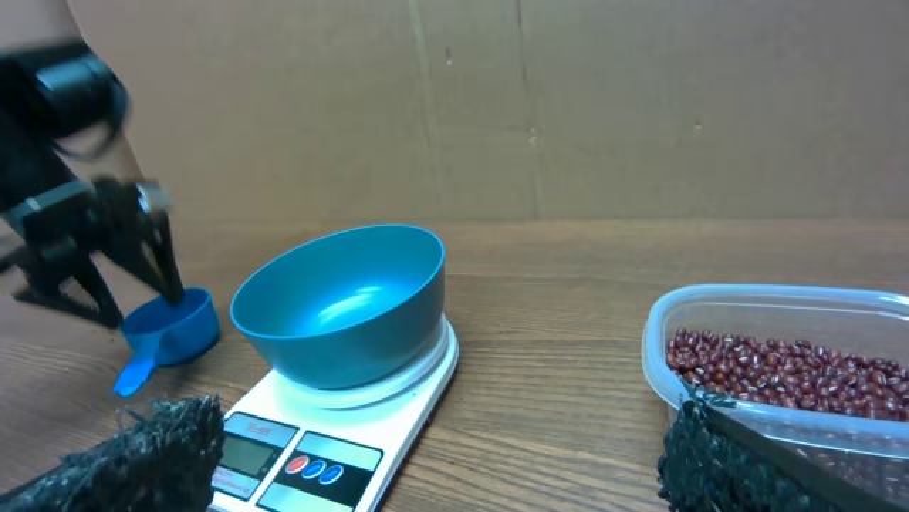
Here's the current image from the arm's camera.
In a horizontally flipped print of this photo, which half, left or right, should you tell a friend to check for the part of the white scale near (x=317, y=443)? Right.
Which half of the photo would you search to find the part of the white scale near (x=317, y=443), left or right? Left.
